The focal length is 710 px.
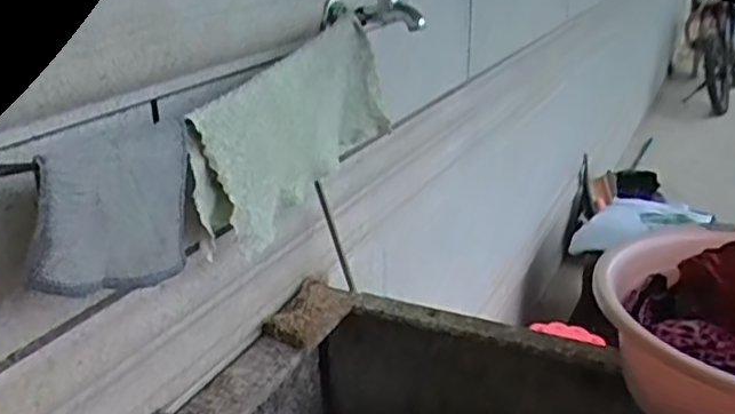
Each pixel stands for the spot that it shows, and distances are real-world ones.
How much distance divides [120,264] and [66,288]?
5.4 cm

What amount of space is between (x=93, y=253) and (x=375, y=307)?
0.413 meters

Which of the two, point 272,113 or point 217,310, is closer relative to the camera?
point 272,113

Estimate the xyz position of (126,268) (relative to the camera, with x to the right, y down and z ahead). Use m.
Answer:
(-0.174, 0.044, 0.516)

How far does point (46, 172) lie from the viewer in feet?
1.462

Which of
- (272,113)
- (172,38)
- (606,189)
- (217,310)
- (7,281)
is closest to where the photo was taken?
(7,281)

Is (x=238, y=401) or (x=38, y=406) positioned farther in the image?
(x=238, y=401)

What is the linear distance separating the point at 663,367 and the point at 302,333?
0.374m

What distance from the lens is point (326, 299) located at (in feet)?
2.632

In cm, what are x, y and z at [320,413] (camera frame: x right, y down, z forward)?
(-6.2, 27.2, 93.7)

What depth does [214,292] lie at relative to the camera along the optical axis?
698mm

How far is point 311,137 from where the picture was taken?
0.699 m

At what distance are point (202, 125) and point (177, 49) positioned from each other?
2.87 inches

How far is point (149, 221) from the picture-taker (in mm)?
520

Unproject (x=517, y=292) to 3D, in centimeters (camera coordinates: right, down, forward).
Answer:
(42.3, 24.1, 200.1)

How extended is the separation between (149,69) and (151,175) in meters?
0.102

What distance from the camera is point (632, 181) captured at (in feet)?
7.607

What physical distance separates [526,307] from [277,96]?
2052 mm

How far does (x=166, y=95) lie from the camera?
606 mm

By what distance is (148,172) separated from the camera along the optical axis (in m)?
0.514

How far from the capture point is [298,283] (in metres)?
0.852

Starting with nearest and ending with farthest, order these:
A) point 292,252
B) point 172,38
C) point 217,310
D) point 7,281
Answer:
1. point 7,281
2. point 172,38
3. point 217,310
4. point 292,252

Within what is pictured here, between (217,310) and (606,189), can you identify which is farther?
(606,189)
